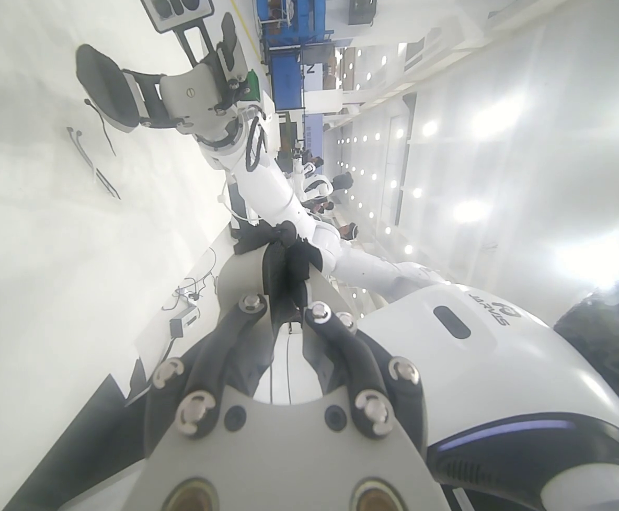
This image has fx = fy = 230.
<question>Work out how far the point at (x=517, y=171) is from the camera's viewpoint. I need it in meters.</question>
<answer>I'd say 5.069m.</answer>
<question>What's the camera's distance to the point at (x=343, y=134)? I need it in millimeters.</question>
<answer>It's 7042mm away.</answer>
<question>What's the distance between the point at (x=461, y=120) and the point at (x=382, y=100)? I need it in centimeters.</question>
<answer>Straight line: 216.3cm.</answer>
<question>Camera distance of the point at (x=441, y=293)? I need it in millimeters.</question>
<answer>I'd say 439mm.</answer>
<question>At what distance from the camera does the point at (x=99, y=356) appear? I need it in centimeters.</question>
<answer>Around 26.6cm.</answer>
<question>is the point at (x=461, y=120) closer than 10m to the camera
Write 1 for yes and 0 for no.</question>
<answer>1</answer>
